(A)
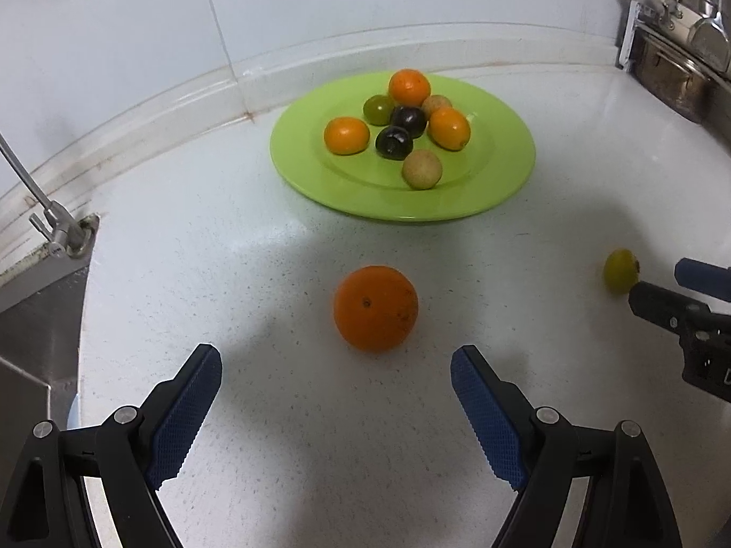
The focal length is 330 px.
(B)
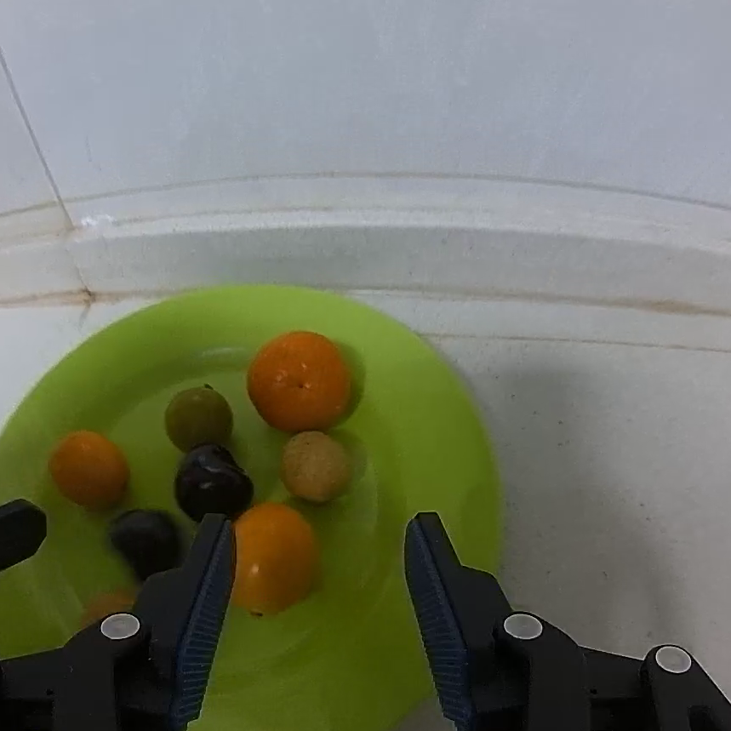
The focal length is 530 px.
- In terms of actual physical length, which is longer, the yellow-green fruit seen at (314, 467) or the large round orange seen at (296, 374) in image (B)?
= large round orange
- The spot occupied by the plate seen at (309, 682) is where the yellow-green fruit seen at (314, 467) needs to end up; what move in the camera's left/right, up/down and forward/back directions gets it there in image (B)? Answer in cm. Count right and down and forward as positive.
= (-0.1, 6.5, -3.6)
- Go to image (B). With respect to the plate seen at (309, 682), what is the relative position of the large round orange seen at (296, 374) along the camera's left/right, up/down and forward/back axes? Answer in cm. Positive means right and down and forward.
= (-0.6, -9.7, 4.6)
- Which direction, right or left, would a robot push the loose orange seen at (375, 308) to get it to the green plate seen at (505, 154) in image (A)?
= right
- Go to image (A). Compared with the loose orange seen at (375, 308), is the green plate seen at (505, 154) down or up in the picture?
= up
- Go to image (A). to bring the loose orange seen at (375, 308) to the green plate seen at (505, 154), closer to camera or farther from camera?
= farther
